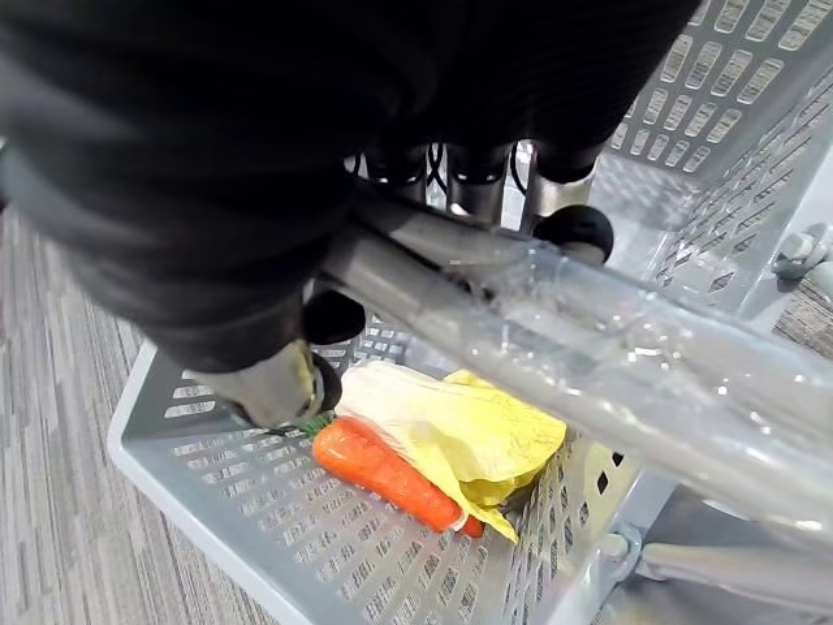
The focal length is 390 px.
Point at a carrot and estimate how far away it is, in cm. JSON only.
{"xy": [395, 475], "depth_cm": 32.3}
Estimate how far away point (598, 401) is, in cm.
6.3
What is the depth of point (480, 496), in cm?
31.4
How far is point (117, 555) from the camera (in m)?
0.583
